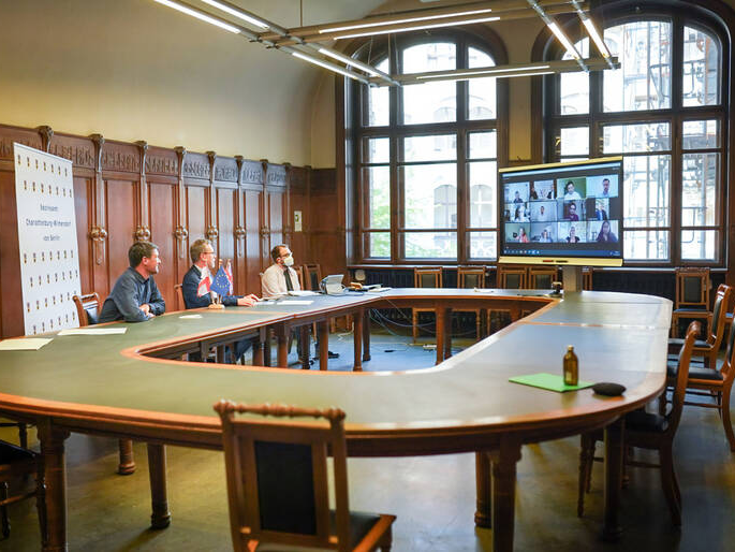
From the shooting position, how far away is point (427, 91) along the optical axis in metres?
9.81

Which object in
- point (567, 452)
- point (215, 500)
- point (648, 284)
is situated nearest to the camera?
point (215, 500)

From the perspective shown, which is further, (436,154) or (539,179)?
(436,154)

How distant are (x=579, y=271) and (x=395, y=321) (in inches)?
125

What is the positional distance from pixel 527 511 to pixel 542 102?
6.67 meters

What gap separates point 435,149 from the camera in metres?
9.84

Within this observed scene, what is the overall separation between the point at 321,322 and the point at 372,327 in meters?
3.72

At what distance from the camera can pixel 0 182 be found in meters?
5.74

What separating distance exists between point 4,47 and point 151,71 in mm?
1746

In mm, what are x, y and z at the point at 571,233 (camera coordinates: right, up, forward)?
(2023, 421, 7055)

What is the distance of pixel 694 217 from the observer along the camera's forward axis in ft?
28.9

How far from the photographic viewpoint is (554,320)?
15.8 feet

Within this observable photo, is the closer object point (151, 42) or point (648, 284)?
point (151, 42)

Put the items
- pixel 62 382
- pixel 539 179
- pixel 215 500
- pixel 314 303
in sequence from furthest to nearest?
pixel 539 179 > pixel 314 303 > pixel 215 500 > pixel 62 382

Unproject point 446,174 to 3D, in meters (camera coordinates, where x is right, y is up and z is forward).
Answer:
(1.10, 1.40, 9.81)

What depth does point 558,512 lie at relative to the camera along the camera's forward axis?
136 inches

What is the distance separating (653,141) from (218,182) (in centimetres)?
541

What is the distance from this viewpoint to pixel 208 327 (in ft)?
15.0

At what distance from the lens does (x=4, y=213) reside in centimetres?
575

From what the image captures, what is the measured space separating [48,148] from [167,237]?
1.75 meters

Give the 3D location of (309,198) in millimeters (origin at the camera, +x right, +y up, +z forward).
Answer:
(-836, 1122, 10181)

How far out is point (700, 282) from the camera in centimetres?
795
